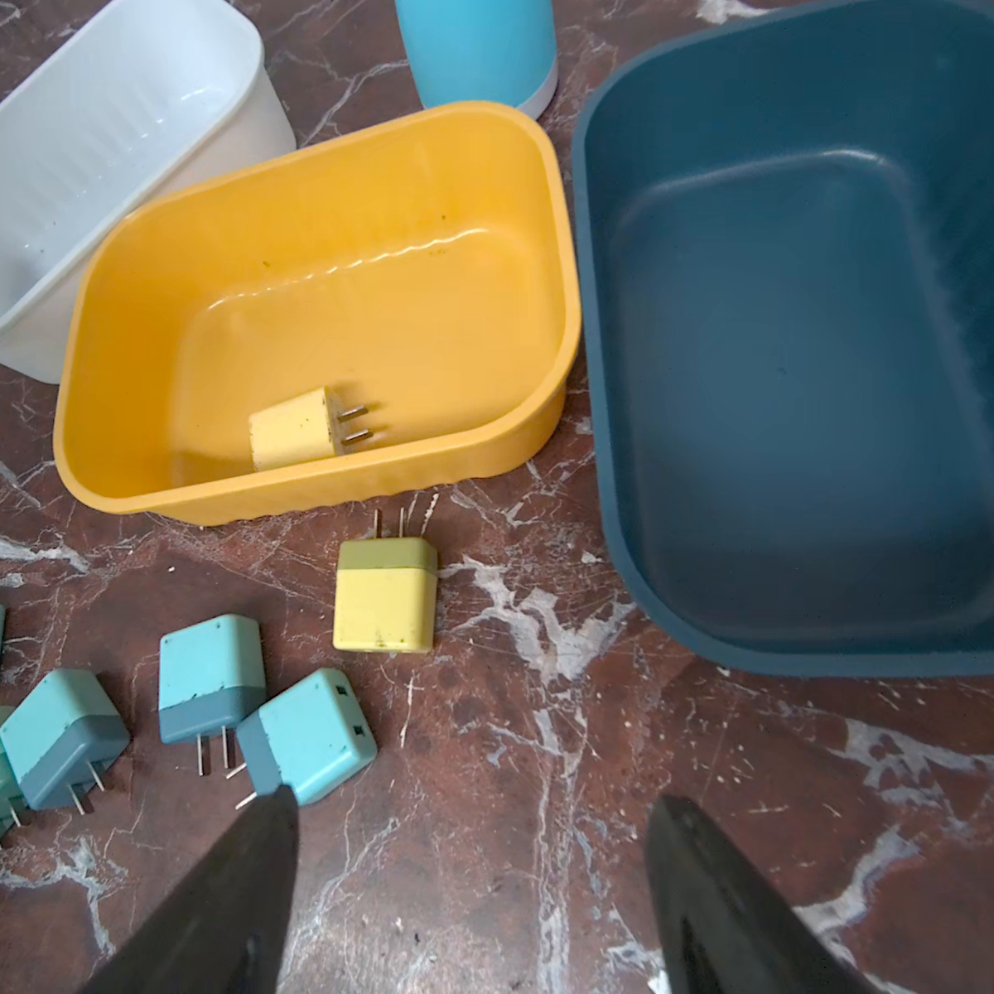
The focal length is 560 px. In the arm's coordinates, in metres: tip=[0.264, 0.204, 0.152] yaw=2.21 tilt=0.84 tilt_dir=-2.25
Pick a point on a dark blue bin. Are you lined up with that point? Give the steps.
Dark blue bin: pixel (914, 470)
Where the gripper would land if it went straight down: (565, 758)
Offset right in the image ≈ 0.144 m
Offset up in the image ≈ 0.103 m
Image right, in the arm's axes = (cos(yaw), sin(yaw)) = (cos(2.21), sin(2.21)) = (-0.597, 0.803)
Image up, in the arm's axes = (-sin(yaw), cos(yaw)) = (-0.803, -0.597)
Move = offset right × image right + offset up × image up = 0.144 × (-0.597, 0.803) + 0.103 × (-0.803, -0.597) = (-0.169, 0.054) m
New position = tip + move = (0.264, 0.204) + (-0.169, 0.054) = (0.095, 0.258) m
Distance to move = √((-0.169)² + 0.054²) = 0.177 m
Lined up (within 0.02 m)? 0.177 ≥ 0.02, so no
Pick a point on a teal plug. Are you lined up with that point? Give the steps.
Teal plug: pixel (306, 743)
Where the gripper would land if it went straight down: (565, 758)
Offset right in the image ≈ -0.101 m
Offset up in the image ≈ 0.004 m
Image right, in the arm's axes = (cos(yaw), sin(yaw)) = (cos(2.21), sin(2.21)) = (-0.597, 0.803)
Image up, in the arm's axes = (-sin(yaw), cos(yaw)) = (-0.803, -0.597)
Move = offset right × image right + offset up × image up = -0.101 × (-0.597, 0.803) + 0.004 × (-0.803, -0.597) = (0.057, -0.083) m
New position = tip + move = (0.264, 0.204) + (0.057, -0.083) = (0.321, 0.121) m
Distance to move = √(0.057² + (-0.083)²) = 0.101 m
Lined up (within 0.02 m)? 0.101 ≥ 0.02, so no
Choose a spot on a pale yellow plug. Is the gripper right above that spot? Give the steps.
Pale yellow plug: pixel (296, 432)
Where the gripper would land if it went straight down: (565, 758)
Offset right in the image ≈ -0.119 m
Offset up in the image ≈ 0.133 m
Image right, in the arm's axes = (cos(yaw), sin(yaw)) = (cos(2.21), sin(2.21)) = (-0.597, 0.803)
Image up, in the arm's axes = (-sin(yaw), cos(yaw)) = (-0.803, -0.597)
Move = offset right × image right + offset up × image up = -0.119 × (-0.597, 0.803) + 0.133 × (-0.803, -0.597) = (-0.036, -0.175) m
New position = tip + move = (0.264, 0.204) + (-0.036, -0.175) = (0.228, 0.029) m
Distance to move = √((-0.036)² + (-0.175)²) = 0.179 m
Lined up (within 0.02 m)? 0.179 ≥ 0.02, so no
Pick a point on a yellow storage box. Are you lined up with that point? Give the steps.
Yellow storage box: pixel (367, 271)
Where the gripper would land if it went straight down: (565, 758)
Offset right in the image ≈ -0.101 m
Offset up in the image ≈ 0.240 m
Image right, in the arm's axes = (cos(yaw), sin(yaw)) = (cos(2.21), sin(2.21)) = (-0.597, 0.803)
Image up, in the arm's axes = (-sin(yaw), cos(yaw)) = (-0.803, -0.597)
Move = offset right × image right + offset up × image up = -0.101 × (-0.597, 0.803) + 0.240 × (-0.803, -0.597) = (-0.132, -0.224) m
New position = tip + move = (0.264, 0.204) + (-0.132, -0.224) = (0.132, -0.020) m
Distance to move = √((-0.132)² + (-0.224)²) = 0.260 m
Lined up (within 0.02 m)? 0.260 ≥ 0.02, so no
